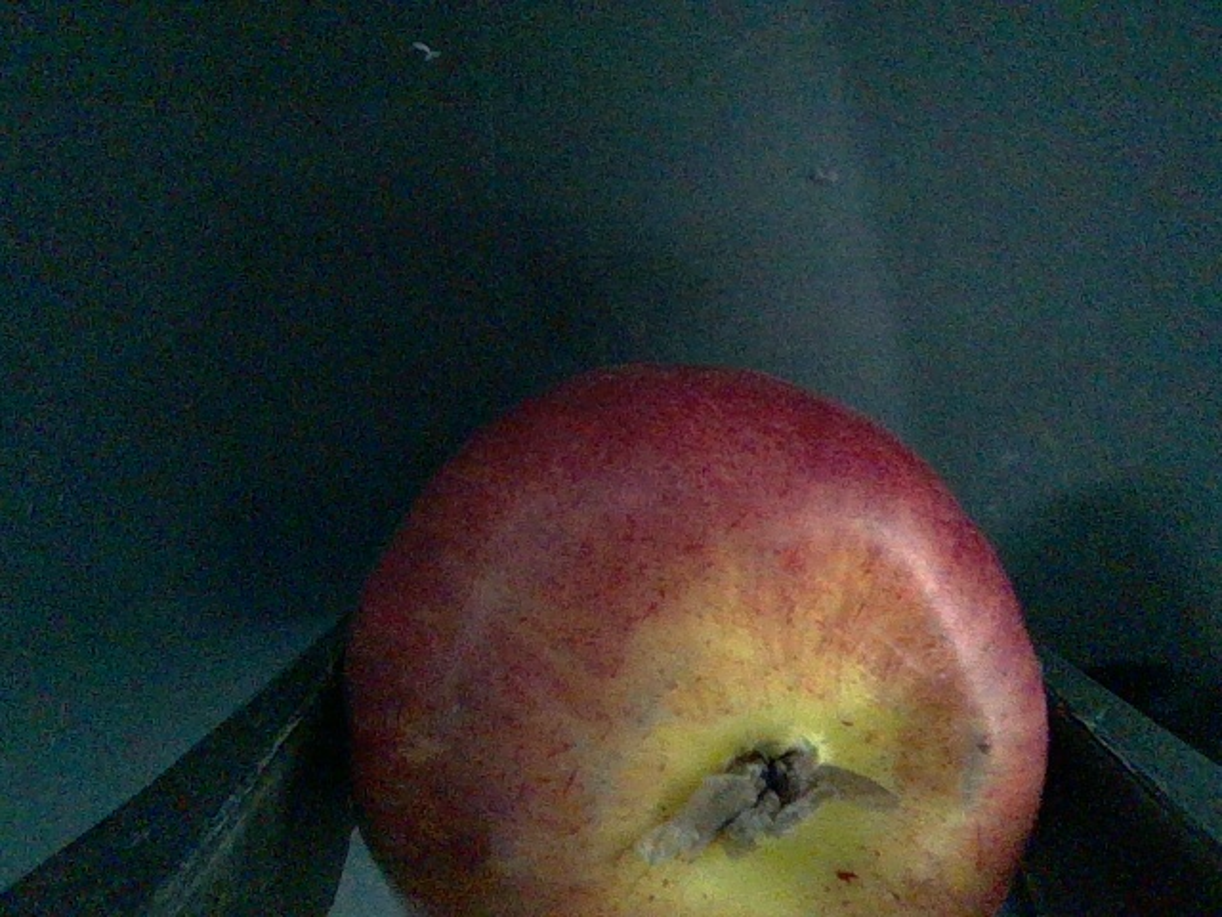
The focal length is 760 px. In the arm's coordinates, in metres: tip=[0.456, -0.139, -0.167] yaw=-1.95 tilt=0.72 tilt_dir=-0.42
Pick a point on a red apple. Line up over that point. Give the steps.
Red apple: at (697, 652)
Going straight down, the gripper lands at: (670, 638)
Gap right in the image: about -0.003 m
Gap up in the image: about 0.000 m
Image right, in the arm's axes = (cos(yaw), sin(yaw)) = (cos(-1.95), sin(-1.95)) = (-0.370, -0.929)
Image up, in the arm's axes = (-sin(yaw), cos(yaw)) = (0.929, -0.370)
Move = gap right * image right + gap up * image up = -0.003 * (-0.370, -0.929) + 0.000 * (0.929, -0.370) = (0.001, 0.003) m
New position = tip + move = (0.456, -0.139) + (0.001, 0.003) = (0.457, -0.136) m
Distance to move = sqrt(0.001^2 + 0.003^2) = 0.003 m
Lined up before the move (within 0.02 m)? 0.003 < 0.02, so yes
